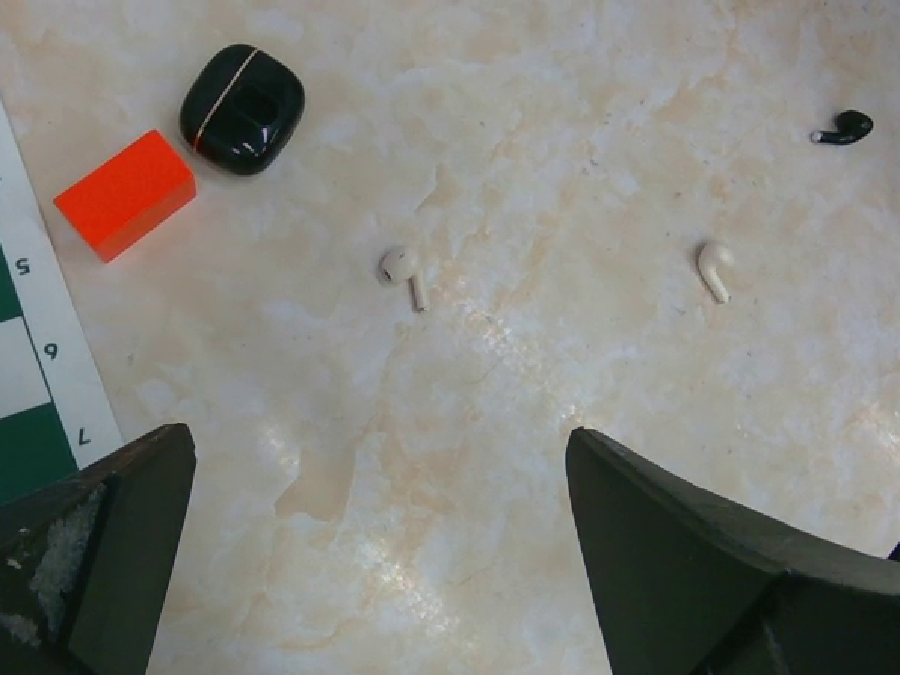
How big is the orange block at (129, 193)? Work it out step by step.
Real span ≈ 4.9 cm
Edge pixels: (79, 232), (178, 157)
Span in the image = √((178 - 79)² + (232 - 157)²) = 124 px
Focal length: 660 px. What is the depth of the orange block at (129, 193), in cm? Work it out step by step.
Distance from the camera = focal length × real span / span in the image = 660 × 4.9 / 124 = 26.1 cm
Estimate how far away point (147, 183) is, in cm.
26.0
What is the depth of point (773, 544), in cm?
8.2
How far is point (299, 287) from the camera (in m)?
0.29
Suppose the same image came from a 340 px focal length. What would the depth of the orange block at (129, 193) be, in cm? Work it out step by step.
Distance from the camera = focal length × real span / span in the image = 340 × 4.9 / 124 = 13.4 cm
